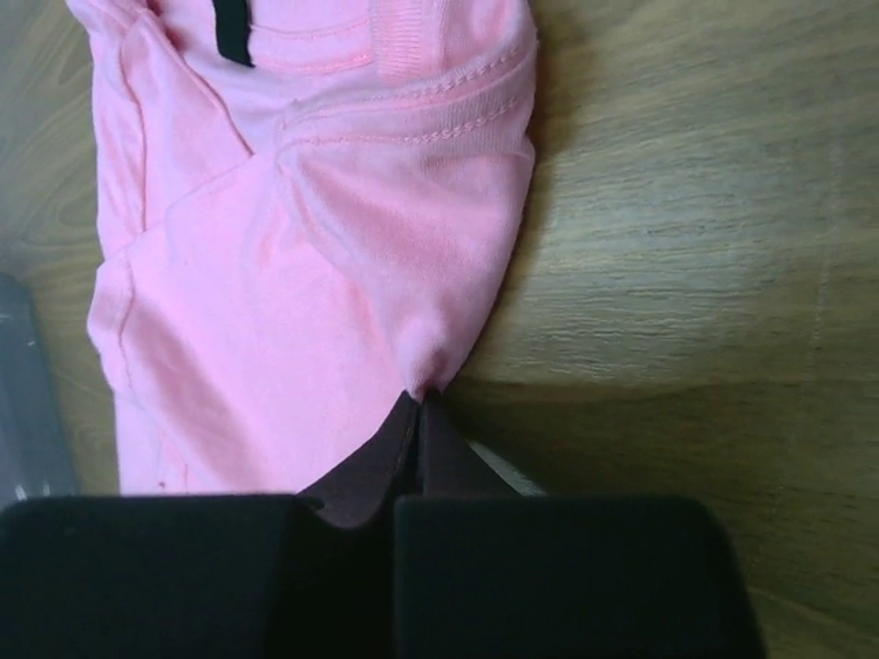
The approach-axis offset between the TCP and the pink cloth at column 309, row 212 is 4 cm.
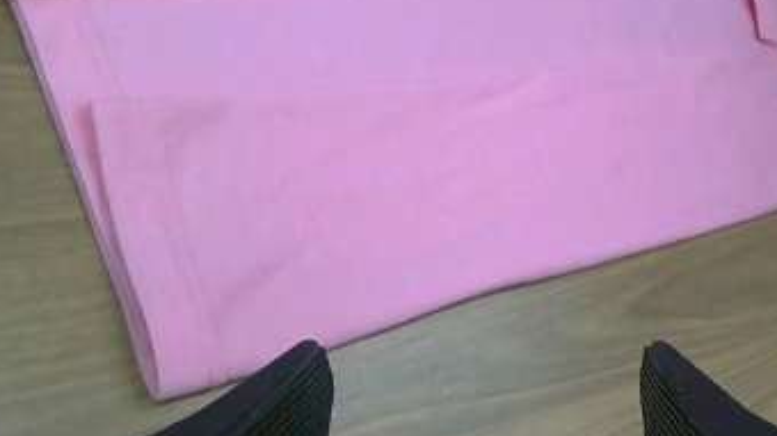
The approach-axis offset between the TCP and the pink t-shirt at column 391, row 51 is 23 cm.
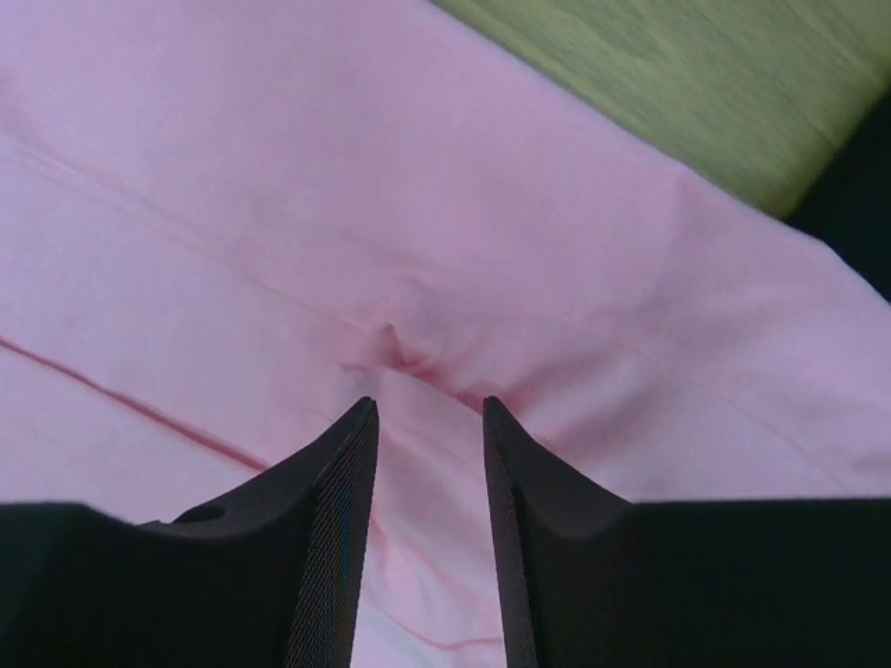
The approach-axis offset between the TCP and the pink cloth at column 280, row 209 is 6 cm.
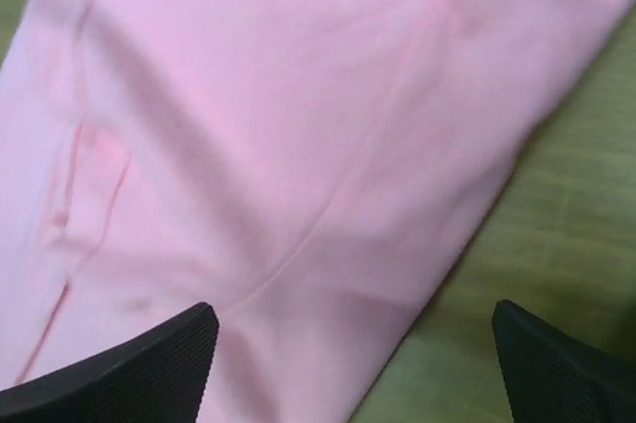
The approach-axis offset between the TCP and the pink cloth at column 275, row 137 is 8 cm.
